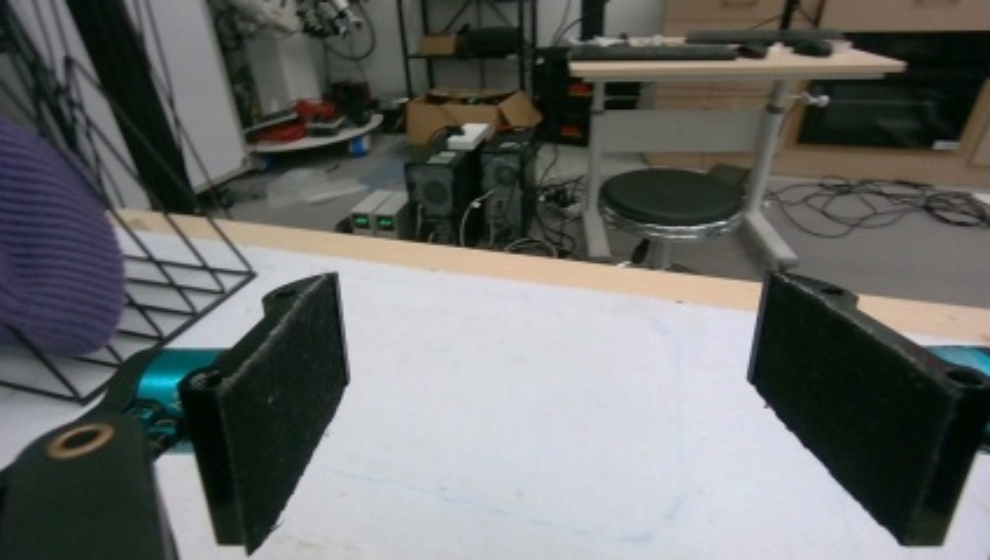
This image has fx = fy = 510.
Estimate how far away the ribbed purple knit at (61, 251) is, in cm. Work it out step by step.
Real span ≈ 12.5 cm
Endpoints: (61, 155), (61, 353)
Apparent span = 353 - 155 = 198 px
Depth = focal length · real span / apparent span = 510 · 12.5 / 198 = 32.2 cm
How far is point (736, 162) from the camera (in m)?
2.408
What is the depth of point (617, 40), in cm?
155.5
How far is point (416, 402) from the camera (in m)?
0.304
